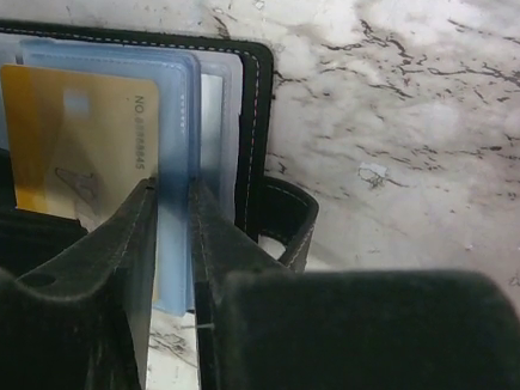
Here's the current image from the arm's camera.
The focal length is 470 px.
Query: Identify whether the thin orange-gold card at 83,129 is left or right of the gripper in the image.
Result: left
